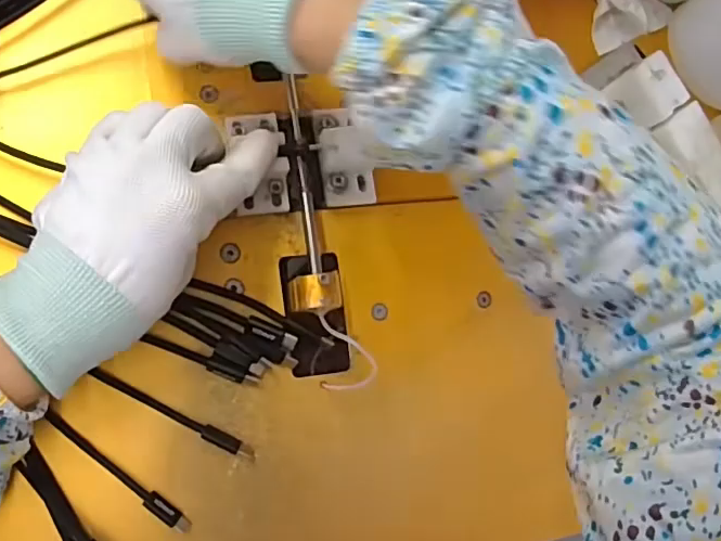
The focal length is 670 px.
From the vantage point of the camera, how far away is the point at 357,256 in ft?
1.112

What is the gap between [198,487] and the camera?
306 mm

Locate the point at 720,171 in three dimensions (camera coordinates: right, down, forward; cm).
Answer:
(21.7, -6.0, 35.0)

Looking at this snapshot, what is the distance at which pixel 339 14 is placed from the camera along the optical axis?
22.4 centimetres

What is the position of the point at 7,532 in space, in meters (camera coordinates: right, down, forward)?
(-0.167, 0.129, 0.273)

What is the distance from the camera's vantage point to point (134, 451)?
0.299m

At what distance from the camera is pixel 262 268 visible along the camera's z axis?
327 mm

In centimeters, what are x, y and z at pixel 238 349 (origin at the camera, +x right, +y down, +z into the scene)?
(-5.8, 3.8, 31.4)

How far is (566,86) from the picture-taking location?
8.92 inches

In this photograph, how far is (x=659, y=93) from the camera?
345 mm

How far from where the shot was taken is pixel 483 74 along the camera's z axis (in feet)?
0.708

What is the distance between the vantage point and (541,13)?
0.401 metres
